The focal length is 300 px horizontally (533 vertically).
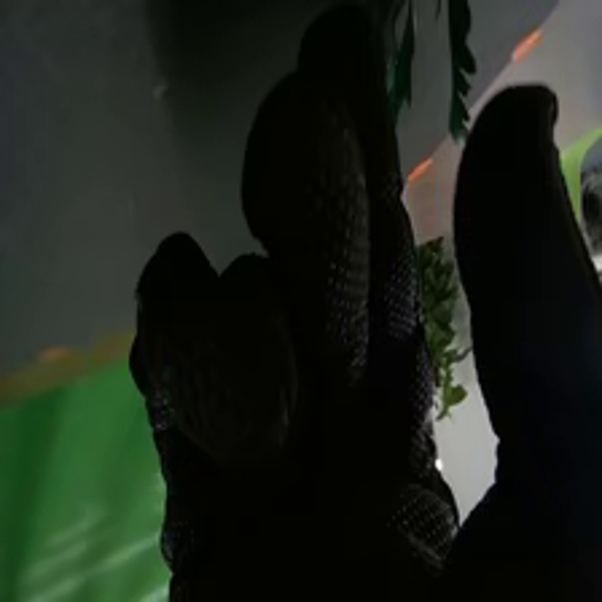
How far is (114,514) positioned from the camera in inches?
45.26

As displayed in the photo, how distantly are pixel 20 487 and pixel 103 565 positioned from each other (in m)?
0.322

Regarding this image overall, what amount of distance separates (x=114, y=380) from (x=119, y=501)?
0.864ft

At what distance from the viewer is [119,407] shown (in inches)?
47.01

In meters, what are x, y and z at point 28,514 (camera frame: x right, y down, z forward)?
(-0.980, 0.432, 1.072)

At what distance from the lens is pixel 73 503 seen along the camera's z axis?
3.661 ft

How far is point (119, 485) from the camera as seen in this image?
1.166m

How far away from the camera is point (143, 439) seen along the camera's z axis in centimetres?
120.6

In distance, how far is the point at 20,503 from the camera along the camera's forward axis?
106.9 centimetres

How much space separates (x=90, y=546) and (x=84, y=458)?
18.4 cm

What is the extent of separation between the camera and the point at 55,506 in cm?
109.9

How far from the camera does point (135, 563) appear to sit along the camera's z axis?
115.3 cm

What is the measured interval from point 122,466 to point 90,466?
4.32 inches

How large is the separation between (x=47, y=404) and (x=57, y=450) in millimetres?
104

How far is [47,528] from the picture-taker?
1085 mm

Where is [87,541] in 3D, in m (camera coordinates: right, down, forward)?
(-0.804, 0.507, 1.116)

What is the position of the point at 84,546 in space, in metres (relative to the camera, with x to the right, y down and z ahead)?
(-0.811, 0.517, 1.112)
